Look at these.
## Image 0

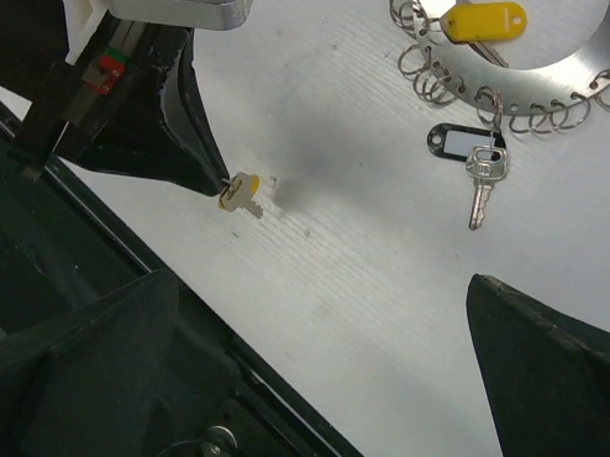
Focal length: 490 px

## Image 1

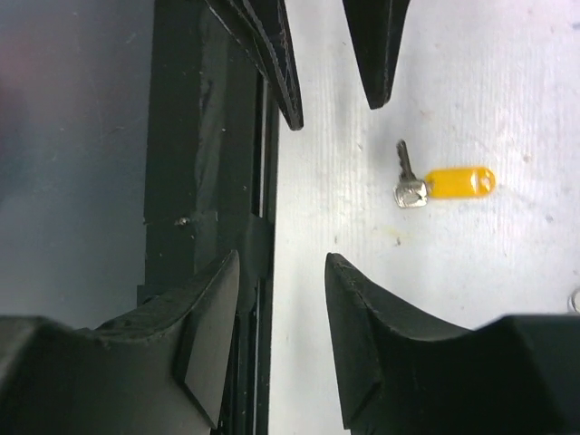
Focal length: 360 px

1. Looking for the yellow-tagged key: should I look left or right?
right
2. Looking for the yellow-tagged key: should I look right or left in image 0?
right
